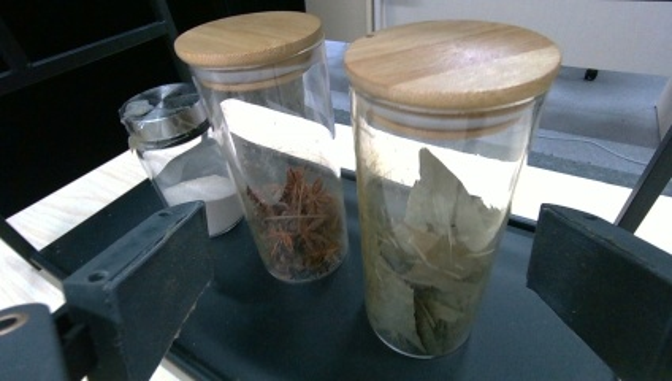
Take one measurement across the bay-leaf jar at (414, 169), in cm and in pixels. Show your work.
Physical size ≈ 15.4 cm
Endpoints: (367, 312), (465, 21)
Size in pixels = √((465 − 367)² + (312 − 21)²) = 307 px
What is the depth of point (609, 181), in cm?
123.3
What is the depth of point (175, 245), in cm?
6.9
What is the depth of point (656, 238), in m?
0.251
